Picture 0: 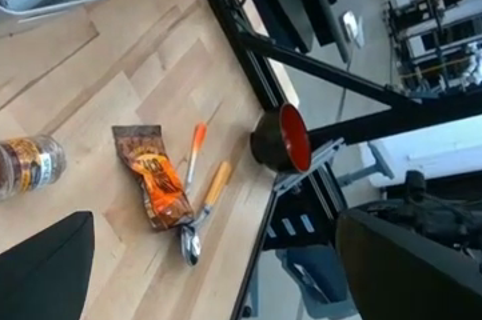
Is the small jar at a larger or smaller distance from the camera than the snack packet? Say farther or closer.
closer
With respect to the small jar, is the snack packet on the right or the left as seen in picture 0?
right
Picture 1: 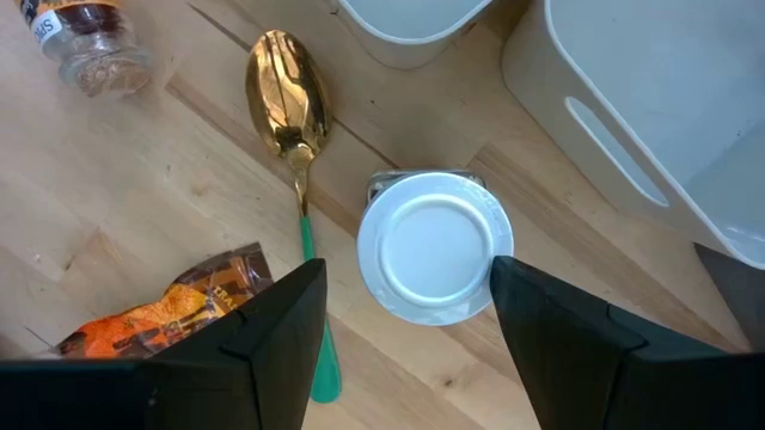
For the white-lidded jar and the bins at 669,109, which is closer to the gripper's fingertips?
the white-lidded jar
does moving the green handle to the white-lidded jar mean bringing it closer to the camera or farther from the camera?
closer
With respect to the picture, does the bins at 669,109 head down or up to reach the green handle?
down
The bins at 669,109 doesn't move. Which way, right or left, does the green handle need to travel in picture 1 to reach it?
right
